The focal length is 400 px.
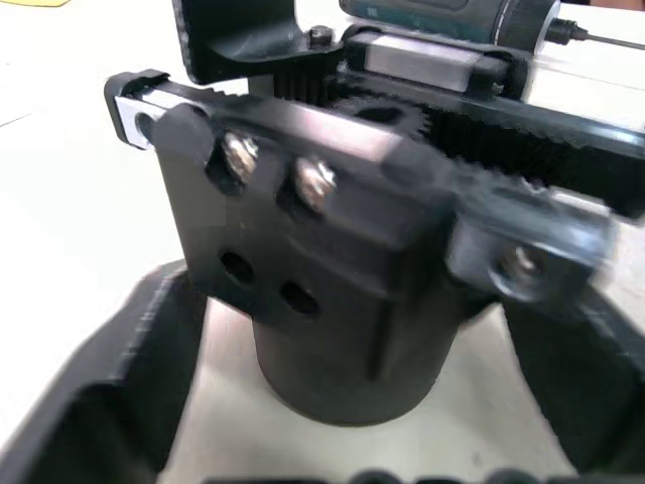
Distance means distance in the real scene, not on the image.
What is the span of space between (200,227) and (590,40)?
15.02 inches

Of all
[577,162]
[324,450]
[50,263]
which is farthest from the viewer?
[50,263]

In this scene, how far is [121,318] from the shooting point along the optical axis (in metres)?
0.065

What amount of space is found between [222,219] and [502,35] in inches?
11.89

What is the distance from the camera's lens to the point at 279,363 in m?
0.084

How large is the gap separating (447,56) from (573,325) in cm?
5.0

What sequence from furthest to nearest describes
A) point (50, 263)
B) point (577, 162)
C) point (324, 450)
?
point (50, 263), point (324, 450), point (577, 162)

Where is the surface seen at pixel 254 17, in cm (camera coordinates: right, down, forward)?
(-1.1, -3.6, 6.4)

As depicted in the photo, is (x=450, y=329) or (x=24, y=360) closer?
(x=450, y=329)

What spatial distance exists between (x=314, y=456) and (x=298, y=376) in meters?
0.018

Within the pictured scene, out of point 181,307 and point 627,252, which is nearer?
point 181,307

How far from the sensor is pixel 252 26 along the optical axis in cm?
6.4

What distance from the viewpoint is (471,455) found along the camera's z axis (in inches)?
3.28

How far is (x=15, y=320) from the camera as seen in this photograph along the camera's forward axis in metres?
0.105

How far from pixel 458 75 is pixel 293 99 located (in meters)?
0.029

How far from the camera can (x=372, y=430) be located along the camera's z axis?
0.088 metres

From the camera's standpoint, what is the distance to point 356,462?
83 mm

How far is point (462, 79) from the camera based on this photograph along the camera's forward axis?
6.7cm

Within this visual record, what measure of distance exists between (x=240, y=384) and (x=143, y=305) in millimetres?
38

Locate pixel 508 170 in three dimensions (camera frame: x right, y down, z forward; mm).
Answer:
(31, -12, 66)

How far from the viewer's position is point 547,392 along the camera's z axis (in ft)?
0.244

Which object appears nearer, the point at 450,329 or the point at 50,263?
the point at 450,329

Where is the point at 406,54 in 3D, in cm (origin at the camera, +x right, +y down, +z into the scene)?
(1.5, -3.3, 6.9)
